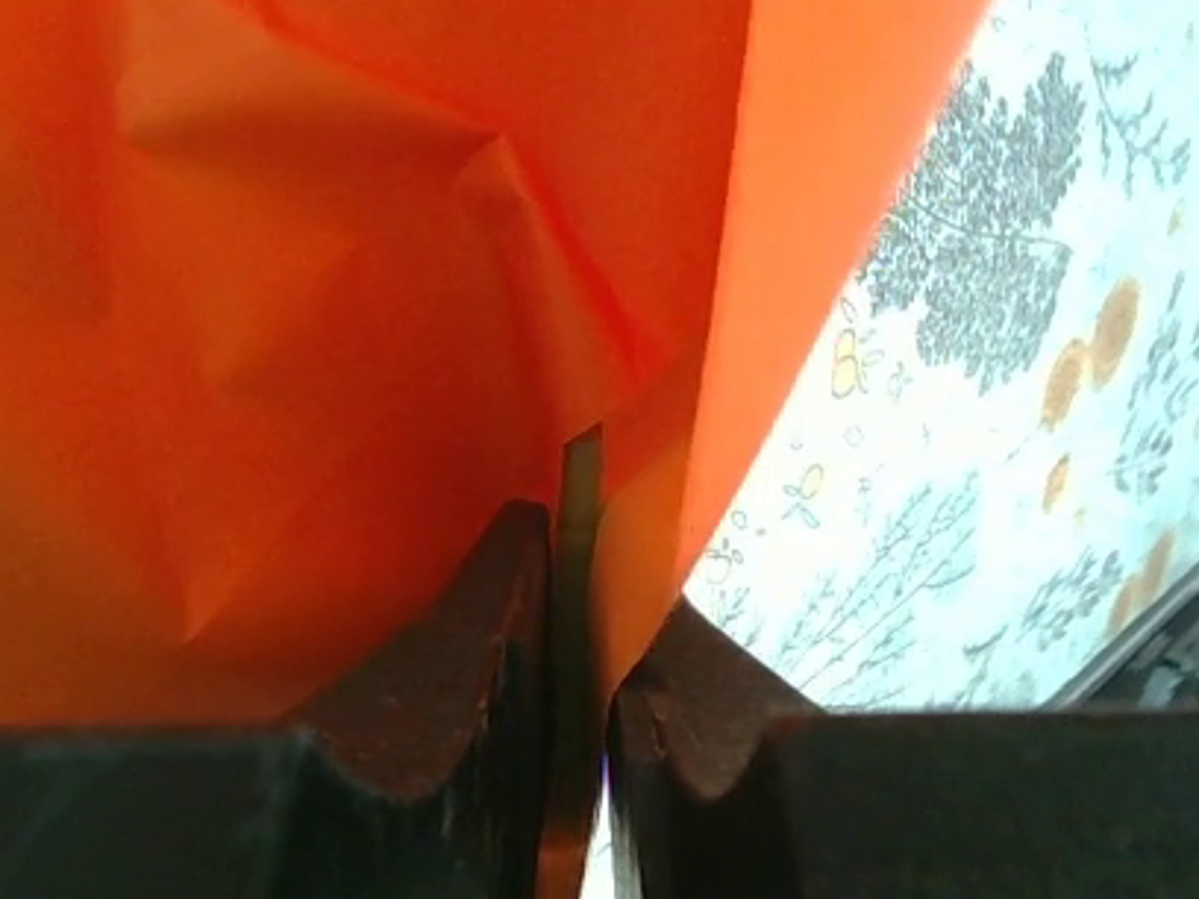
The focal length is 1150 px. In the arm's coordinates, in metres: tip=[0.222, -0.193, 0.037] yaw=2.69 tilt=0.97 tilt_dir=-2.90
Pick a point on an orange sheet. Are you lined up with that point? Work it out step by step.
Orange sheet: at (210, 113)
Where the gripper would land if lowered vertically: (484, 498)
Offset right in the picture: about -0.026 m
Offset up in the picture: about 0.053 m
Picture right, in the arm's axes = (cos(yaw), sin(yaw)) = (cos(2.69), sin(2.69)) = (-0.900, 0.436)
Picture up, in the arm's axes = (-sin(yaw), cos(yaw)) = (-0.436, -0.900)
Move = offset right * picture right + offset up * picture up = -0.026 * (-0.900, 0.436) + 0.053 * (-0.436, -0.900) = (0.000, -0.059) m
Target = tip + move = (0.222, -0.193) + (0.000, -0.059) = (0.222, -0.252) m
Distance to move = sqrt(0.000^2 + (-0.059)^2) = 0.059 m
Lined up (within 0.02 m)? 0.059 >= 0.02, so no
